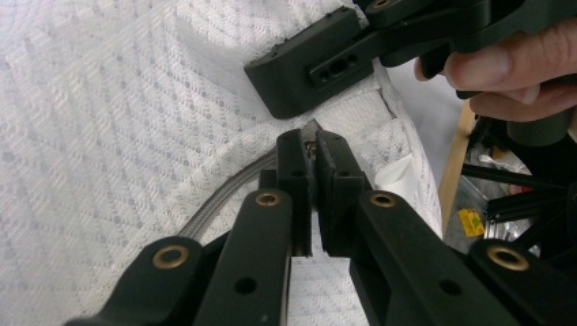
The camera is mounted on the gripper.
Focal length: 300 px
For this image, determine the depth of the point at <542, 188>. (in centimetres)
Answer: 124.4
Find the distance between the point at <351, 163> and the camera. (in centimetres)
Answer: 8.7
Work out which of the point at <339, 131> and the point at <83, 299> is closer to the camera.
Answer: point at <83, 299>
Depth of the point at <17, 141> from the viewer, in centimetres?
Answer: 9.6
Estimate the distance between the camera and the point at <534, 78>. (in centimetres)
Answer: 9.6
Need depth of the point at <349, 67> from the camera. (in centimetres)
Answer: 9.5
